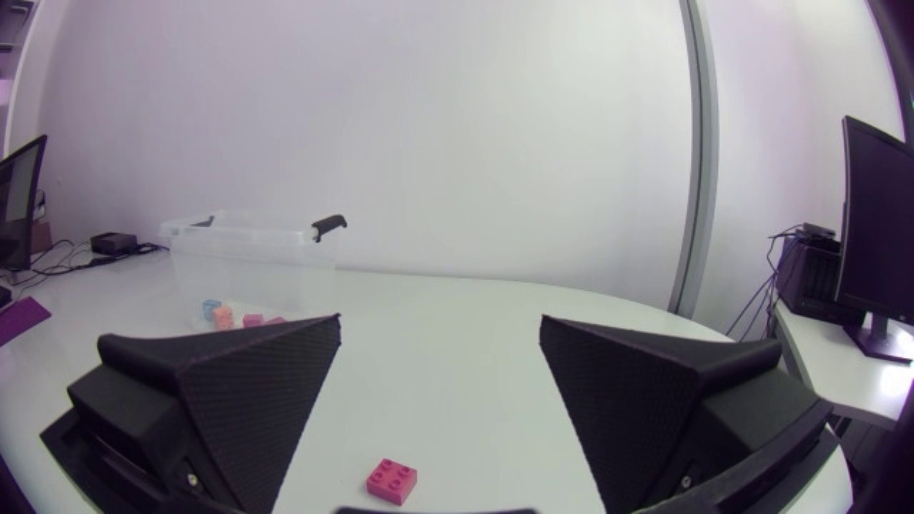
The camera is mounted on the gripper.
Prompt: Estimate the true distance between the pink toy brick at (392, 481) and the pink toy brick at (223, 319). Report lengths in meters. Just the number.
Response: 0.357

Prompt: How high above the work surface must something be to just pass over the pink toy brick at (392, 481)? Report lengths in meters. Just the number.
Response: 0.021

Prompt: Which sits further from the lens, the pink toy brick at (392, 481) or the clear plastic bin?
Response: clear plastic bin

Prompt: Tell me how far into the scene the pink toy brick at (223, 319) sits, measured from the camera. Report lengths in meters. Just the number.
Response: 0.399

